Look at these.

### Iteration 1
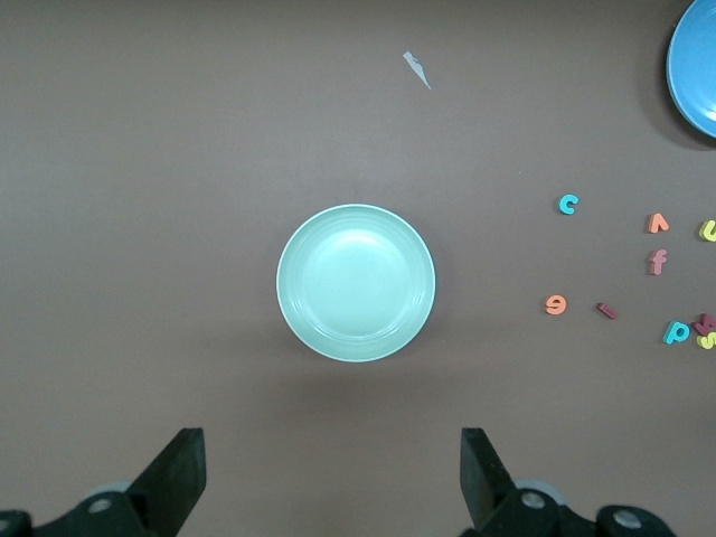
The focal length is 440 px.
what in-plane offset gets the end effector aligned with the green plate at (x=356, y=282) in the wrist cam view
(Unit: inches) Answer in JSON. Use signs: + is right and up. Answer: {"right_in": 0.1, "up_in": 0.6}

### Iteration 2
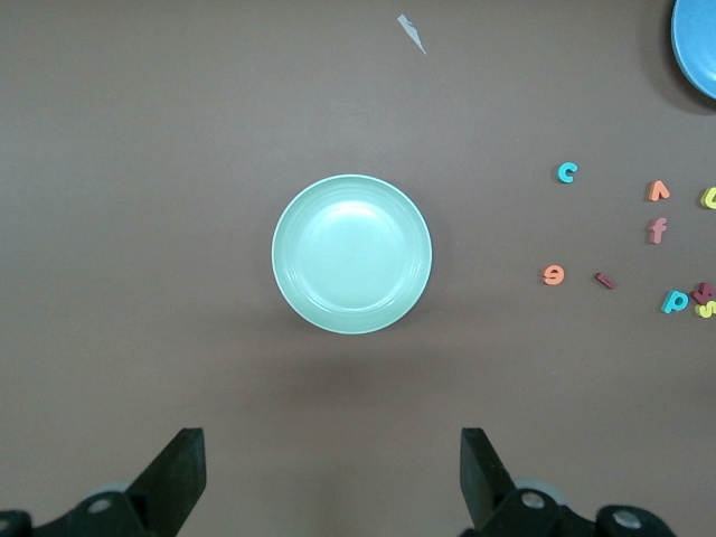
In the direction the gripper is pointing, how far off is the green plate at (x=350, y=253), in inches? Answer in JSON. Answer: {"value_in": 15.5}
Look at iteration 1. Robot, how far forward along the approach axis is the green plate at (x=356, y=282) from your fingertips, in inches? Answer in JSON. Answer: {"value_in": 15.6}
